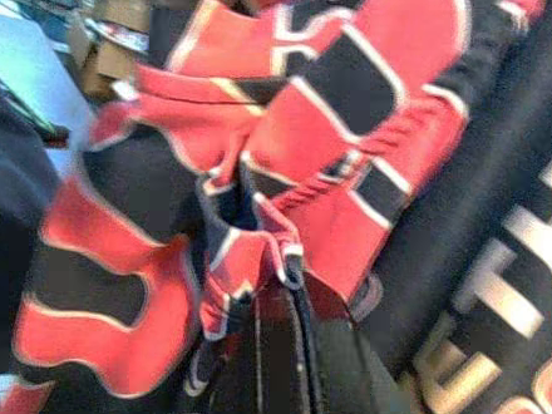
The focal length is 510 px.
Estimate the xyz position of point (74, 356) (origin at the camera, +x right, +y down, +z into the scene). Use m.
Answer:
(-0.050, 0.037, 0.121)

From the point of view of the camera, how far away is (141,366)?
0.119 m

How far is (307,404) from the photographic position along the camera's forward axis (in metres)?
0.068

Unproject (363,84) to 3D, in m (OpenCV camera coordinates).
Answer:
(0.017, -0.025, 0.104)

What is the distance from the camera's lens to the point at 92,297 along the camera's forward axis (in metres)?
0.119

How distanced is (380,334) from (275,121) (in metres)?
0.050

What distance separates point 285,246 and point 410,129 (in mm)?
34

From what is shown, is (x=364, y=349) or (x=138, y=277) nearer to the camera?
(x=364, y=349)

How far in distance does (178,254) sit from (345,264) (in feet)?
0.125

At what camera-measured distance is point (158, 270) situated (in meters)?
0.115

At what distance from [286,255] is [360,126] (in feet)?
0.102

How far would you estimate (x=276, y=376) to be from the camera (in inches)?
2.76

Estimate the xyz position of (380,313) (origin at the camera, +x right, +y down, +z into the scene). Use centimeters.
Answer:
(2.2, 2.3, 10.9)

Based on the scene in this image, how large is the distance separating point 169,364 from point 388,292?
0.053 metres

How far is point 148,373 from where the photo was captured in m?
0.119

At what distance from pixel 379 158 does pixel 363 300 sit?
0.102 feet

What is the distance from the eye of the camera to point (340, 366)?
7.4 centimetres

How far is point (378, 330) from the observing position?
0.107m

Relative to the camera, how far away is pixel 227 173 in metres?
0.107

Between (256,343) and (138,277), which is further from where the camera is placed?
(138,277)
